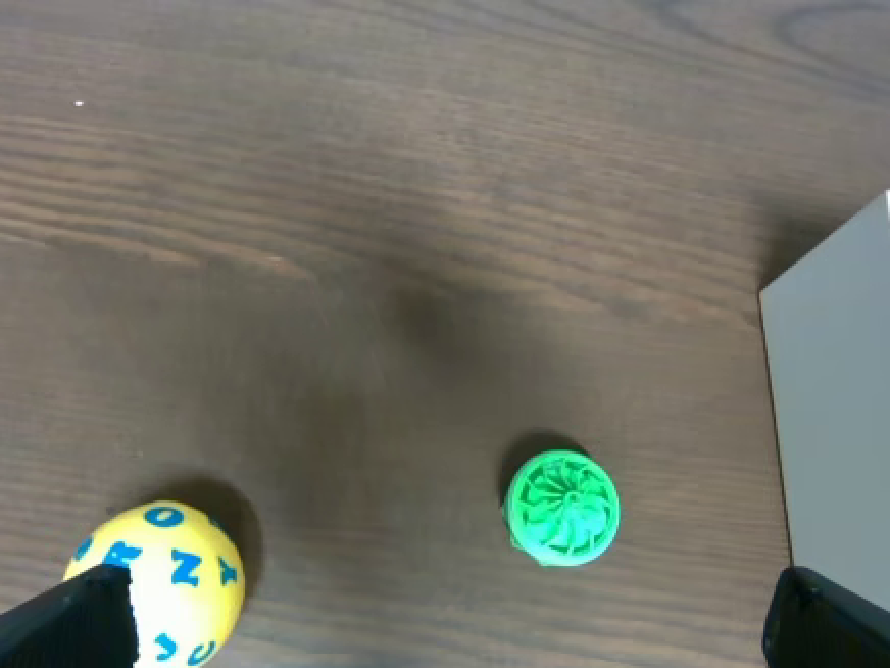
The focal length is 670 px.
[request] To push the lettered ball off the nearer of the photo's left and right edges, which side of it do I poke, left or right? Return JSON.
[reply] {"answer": "right"}
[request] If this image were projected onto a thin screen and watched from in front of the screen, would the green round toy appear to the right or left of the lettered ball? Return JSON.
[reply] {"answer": "right"}
